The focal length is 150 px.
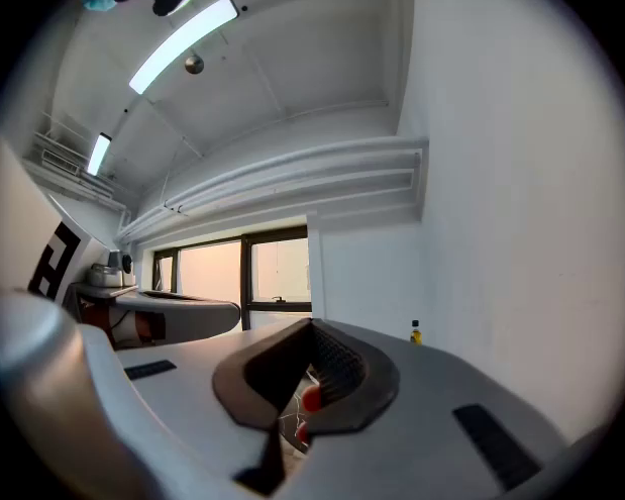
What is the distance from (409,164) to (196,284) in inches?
125.88

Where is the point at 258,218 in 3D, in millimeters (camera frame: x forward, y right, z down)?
(1610, -587, -341)

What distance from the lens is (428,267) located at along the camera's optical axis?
110.6 centimetres

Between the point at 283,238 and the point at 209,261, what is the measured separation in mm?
1343

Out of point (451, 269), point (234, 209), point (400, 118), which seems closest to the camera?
point (451, 269)

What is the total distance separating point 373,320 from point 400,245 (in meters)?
0.675

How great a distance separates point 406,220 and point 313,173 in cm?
91.2

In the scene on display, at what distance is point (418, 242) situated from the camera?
3.819 ft

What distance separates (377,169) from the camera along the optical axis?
3.669 feet

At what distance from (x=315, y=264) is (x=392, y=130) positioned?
1.702m

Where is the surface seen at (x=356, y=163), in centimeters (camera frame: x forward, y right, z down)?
(108.0, 34.8, -68.4)

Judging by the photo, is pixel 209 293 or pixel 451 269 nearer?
pixel 451 269

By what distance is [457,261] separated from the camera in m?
0.721

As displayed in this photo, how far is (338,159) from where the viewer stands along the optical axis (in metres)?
1.077

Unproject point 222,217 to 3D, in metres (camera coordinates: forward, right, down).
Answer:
(1.768, -1.142, -0.405)

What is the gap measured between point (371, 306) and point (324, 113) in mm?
2336

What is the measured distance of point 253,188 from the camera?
1.307 meters

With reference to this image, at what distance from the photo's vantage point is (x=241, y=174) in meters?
1.112

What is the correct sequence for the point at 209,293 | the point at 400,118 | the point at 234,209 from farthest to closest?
the point at 209,293 → the point at 234,209 → the point at 400,118

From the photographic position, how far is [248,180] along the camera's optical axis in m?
1.255

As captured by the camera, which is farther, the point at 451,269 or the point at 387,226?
the point at 387,226

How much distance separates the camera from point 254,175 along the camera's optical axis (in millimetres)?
1143

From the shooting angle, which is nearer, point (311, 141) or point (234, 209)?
point (311, 141)
